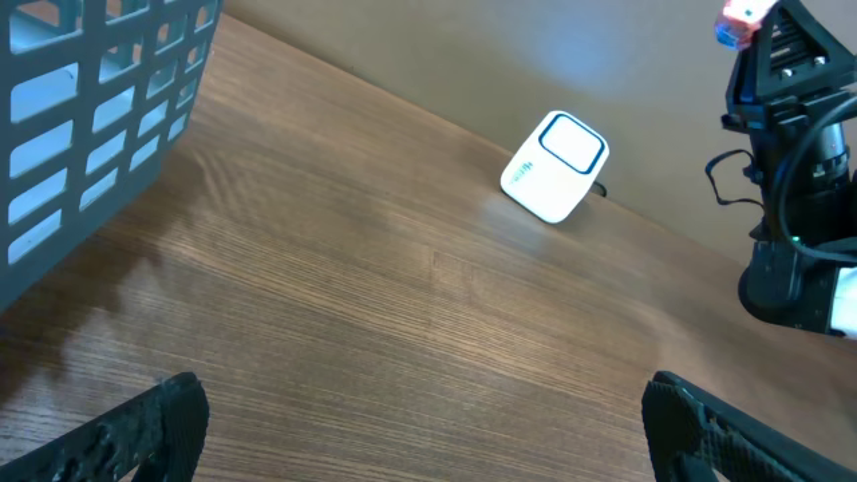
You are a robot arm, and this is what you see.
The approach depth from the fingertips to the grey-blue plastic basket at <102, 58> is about 3.6 in.
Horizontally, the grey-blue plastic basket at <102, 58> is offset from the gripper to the left.
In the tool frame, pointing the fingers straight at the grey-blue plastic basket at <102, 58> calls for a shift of 4.5 in left and 2.5 in up.
